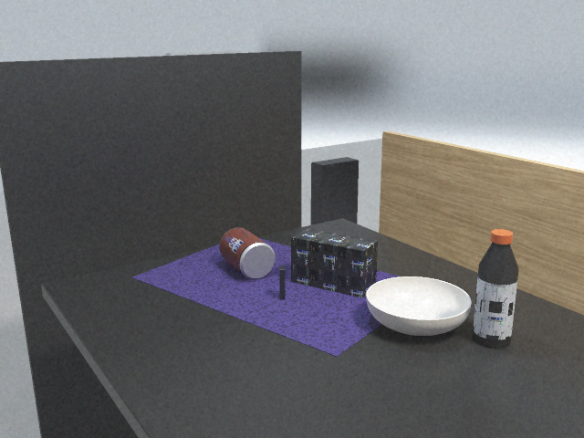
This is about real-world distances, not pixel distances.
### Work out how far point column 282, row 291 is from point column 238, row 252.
12.9 cm

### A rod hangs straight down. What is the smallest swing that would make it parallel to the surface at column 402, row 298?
52 deg

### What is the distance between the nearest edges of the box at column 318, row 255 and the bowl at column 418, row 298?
4.0 cm

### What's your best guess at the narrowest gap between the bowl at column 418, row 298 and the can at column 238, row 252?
22.4 cm

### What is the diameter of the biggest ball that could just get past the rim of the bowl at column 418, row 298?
16.0 cm

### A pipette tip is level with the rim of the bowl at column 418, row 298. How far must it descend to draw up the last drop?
4.5 cm

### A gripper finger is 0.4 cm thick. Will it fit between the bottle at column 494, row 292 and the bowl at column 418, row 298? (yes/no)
Yes

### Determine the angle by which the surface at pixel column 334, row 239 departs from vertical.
90 deg

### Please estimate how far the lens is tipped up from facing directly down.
72 deg

